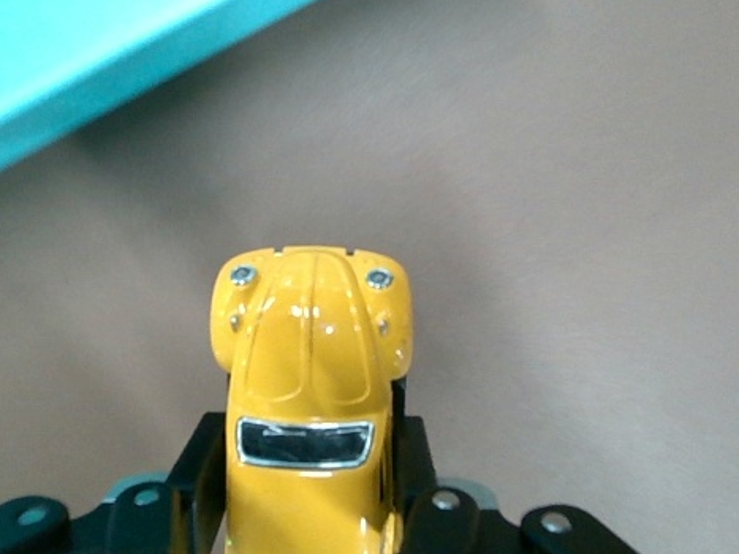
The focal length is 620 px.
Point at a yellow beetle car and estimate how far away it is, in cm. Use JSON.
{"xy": [310, 320], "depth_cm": 13.0}
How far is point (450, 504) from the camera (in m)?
0.12
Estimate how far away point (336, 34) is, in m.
0.27
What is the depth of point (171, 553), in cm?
10.1
